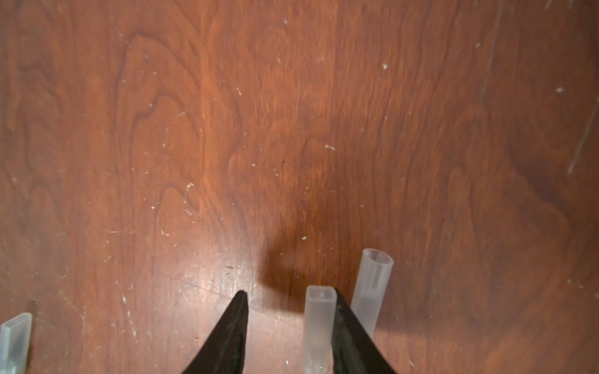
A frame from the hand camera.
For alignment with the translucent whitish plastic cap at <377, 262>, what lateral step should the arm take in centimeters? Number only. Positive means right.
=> 3.9
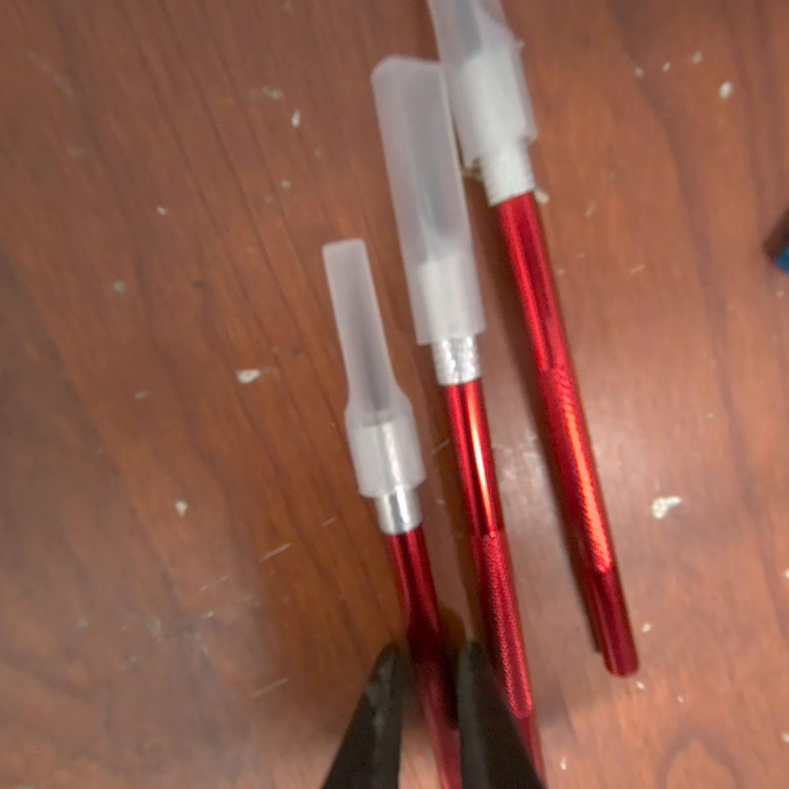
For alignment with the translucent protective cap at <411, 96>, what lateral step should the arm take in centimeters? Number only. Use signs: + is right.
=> -0.4
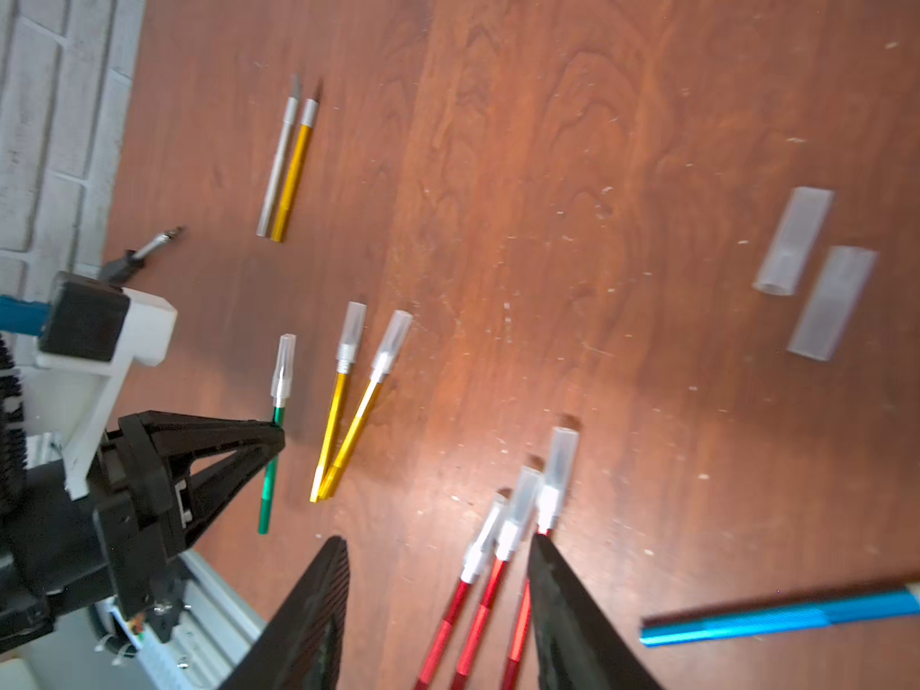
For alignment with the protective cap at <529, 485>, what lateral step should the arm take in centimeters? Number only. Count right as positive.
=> 4.5
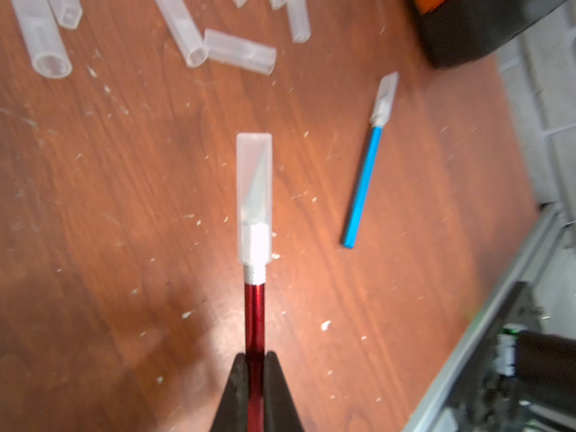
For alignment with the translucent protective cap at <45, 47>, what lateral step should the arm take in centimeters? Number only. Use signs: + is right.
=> -8.8
